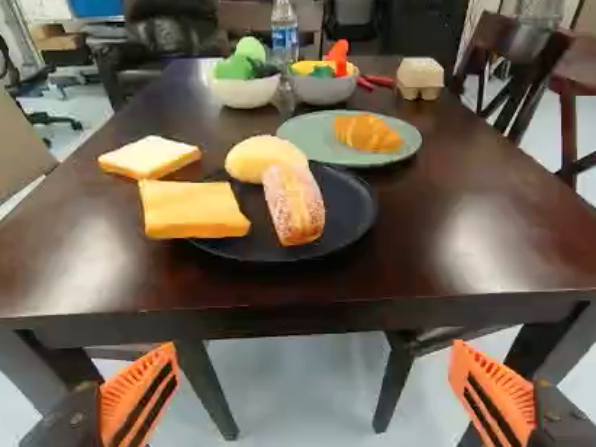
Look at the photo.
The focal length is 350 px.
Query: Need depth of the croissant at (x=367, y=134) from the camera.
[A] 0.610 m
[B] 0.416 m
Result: [A]
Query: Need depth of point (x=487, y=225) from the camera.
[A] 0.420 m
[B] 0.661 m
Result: [A]
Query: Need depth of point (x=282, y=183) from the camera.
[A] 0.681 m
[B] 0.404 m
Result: [B]
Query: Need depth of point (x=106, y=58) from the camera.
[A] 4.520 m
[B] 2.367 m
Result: [B]
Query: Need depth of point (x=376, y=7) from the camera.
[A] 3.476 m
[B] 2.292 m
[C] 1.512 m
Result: [A]
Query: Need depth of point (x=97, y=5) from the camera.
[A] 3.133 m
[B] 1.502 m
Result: [A]
